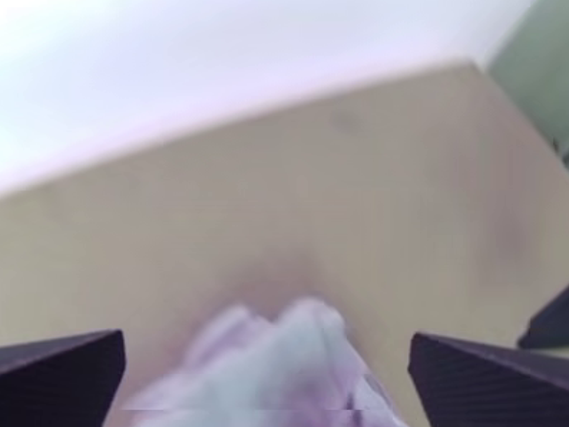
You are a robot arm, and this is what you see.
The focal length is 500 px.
<question>When you look at this picture and think about how far things are from the camera, which would you say is nearer, point 326,6 or point 496,126?</question>
<answer>point 326,6</answer>
<question>How far is point 326,6 to point 212,108 in inches? Leave out the unit.</question>
<answer>5.9</answer>
<question>Taking depth into account, what's the distance between point 111,139 and point 359,162 in inches? Leave out the unit.</question>
<answer>9.1</answer>
<question>Compute the depth of point 214,215 in camera coordinates. Use inches. Leave out the unit.</question>
<answer>15.4</answer>
<question>How far is point 496,126 from point 214,215 in inches? Leave out the unit.</question>
<answer>16.2</answer>
<question>How far from the camera would you say point 111,139 is in inches? Leave out the unit.</question>
<answer>15.7</answer>
